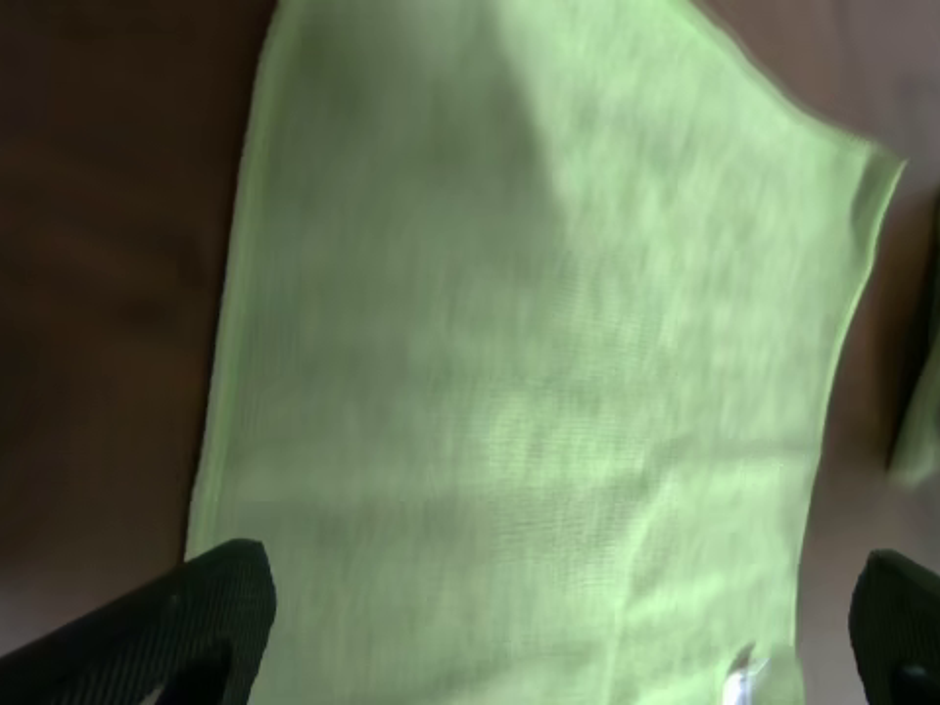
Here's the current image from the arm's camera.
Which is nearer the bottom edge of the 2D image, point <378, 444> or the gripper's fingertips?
The gripper's fingertips.
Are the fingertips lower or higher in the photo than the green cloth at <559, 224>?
Lower.
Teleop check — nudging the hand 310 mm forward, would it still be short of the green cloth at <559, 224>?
No.
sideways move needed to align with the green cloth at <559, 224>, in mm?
Right: 1 mm.
